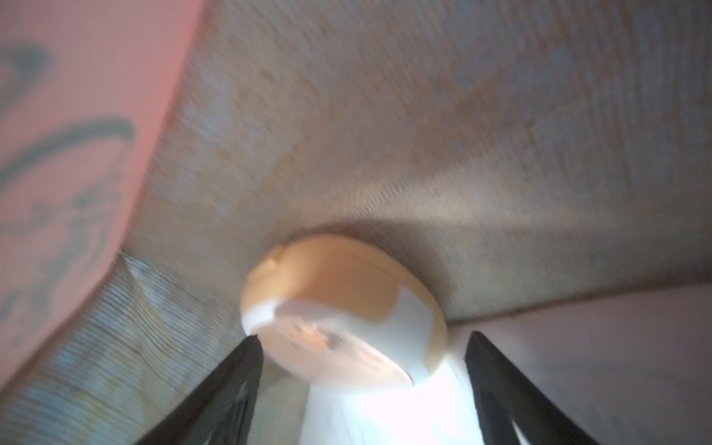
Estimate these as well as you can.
range to the point at column 201, row 378: 19.8 centimeters
depth of the point at column 488, row 379: 8.0 centimeters
the point at column 232, row 361 range from camera: 8.0 centimeters
nearer of the point at column 217, row 418 and the point at column 279, row 313: the point at column 217, row 418
true distance the point at column 235, row 355 to the point at column 279, row 313: 3.0 centimeters
